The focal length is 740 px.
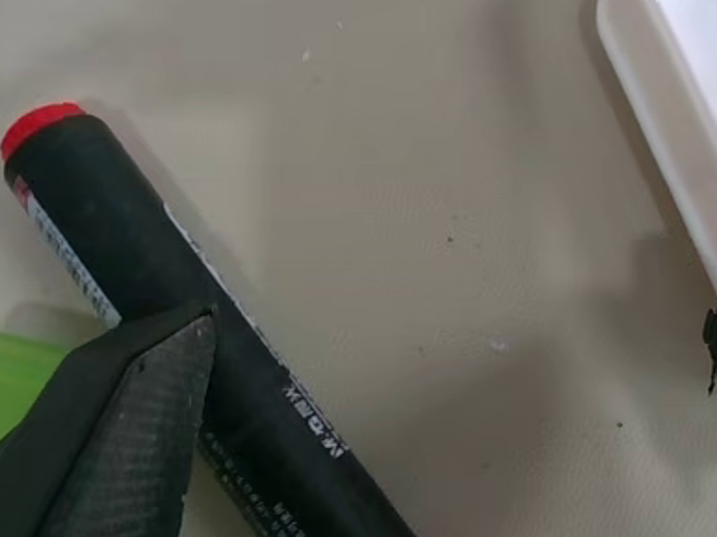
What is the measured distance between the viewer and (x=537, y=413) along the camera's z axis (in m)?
0.114

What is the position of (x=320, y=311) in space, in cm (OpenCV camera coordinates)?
(-0.6, 0.7, 12.1)

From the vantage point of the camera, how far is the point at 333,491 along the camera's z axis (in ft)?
0.334

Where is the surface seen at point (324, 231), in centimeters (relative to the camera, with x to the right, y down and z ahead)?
(-0.6, -0.6, 12.4)

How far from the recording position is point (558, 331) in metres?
0.117

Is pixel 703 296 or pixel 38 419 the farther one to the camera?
pixel 703 296

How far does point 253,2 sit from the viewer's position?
132 millimetres

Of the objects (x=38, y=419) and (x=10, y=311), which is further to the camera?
(x=10, y=311)

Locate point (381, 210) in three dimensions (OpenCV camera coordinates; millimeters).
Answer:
(4, -10, 124)

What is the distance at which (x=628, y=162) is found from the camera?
0.122 meters

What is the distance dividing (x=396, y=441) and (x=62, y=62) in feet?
0.284

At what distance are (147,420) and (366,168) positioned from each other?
0.204 ft

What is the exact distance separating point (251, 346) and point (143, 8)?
66 mm

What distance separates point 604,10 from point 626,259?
0.152ft

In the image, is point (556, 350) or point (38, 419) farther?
point (556, 350)

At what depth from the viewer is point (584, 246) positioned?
12.0 centimetres

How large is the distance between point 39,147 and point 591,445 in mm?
96

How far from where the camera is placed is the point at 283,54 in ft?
0.428

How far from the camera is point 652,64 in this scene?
0.392 ft

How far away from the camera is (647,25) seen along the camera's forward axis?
0.390 feet
